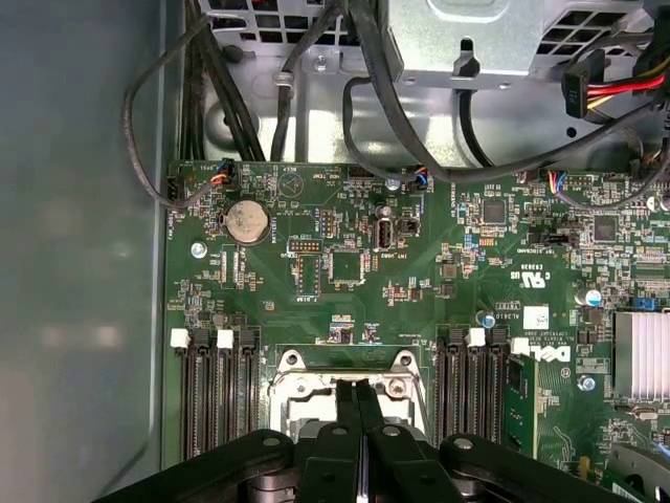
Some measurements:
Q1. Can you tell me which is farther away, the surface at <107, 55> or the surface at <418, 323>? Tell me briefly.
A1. The surface at <418, 323> is more distant.

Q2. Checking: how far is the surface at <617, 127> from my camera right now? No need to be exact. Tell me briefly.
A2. Looks like 19 centimeters.

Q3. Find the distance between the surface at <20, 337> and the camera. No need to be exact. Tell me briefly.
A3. The surface at <20, 337> sits about 11 centimeters away.

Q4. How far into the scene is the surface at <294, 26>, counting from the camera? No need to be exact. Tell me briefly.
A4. It's 20 centimeters away.

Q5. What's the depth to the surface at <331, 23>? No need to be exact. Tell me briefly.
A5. Around 19 centimeters.

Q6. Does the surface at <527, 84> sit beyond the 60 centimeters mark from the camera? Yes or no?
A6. No.

